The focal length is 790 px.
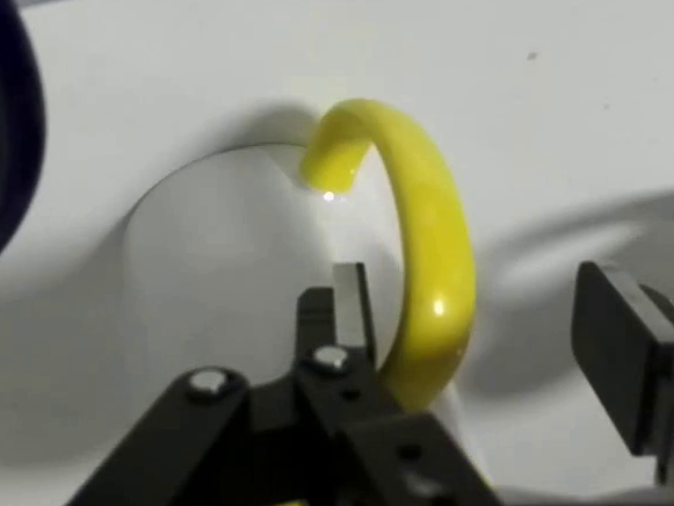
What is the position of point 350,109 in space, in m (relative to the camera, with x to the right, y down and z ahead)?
(0.003, -0.034, 0.186)

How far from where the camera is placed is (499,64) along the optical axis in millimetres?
211

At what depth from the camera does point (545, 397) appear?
0.359m

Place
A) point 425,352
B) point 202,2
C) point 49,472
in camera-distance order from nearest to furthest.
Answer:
point 425,352, point 202,2, point 49,472

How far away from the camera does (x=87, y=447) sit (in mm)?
305

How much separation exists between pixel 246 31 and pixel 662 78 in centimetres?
12.3

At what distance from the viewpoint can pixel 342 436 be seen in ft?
0.334

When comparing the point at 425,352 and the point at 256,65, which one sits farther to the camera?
the point at 256,65

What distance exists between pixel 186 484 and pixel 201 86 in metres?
0.120

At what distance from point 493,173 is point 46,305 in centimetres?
14.2

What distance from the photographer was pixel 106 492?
0.095 m

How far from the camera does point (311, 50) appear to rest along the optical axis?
0.635ft

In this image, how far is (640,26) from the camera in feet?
0.694

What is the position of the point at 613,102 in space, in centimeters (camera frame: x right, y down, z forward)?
(8.0, -4.4, 23.1)

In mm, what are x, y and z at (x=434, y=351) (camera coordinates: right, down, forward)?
(18, 18, 148)

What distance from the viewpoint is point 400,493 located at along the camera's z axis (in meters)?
0.089

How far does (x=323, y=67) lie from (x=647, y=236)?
148 millimetres

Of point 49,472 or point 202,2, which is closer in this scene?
point 202,2

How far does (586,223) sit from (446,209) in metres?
0.130

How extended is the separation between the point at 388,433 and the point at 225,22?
117mm

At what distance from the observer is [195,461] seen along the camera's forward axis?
3.96 inches

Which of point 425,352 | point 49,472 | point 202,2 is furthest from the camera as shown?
point 49,472

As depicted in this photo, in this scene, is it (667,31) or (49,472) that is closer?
(667,31)
